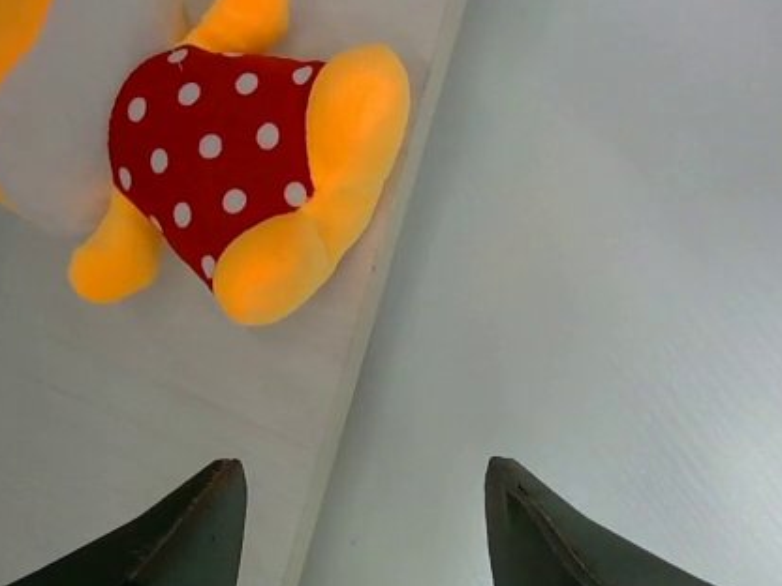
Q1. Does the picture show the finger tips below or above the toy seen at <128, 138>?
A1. below

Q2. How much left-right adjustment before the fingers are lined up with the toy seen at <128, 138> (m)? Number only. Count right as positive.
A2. -0.080

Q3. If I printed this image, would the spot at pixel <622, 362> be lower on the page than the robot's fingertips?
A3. no

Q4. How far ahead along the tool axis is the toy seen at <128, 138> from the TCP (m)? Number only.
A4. 0.141

